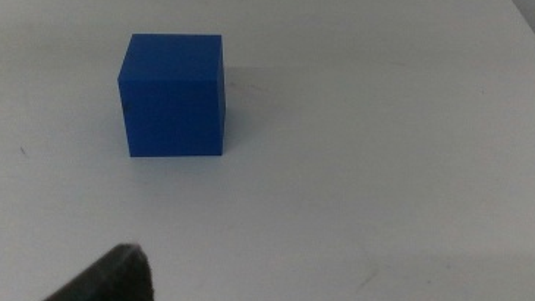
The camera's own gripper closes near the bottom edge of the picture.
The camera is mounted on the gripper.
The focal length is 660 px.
the blue cube L/R of the fingertips	Left
the blue cube along-axis offset from the jaw tips	23.8 cm
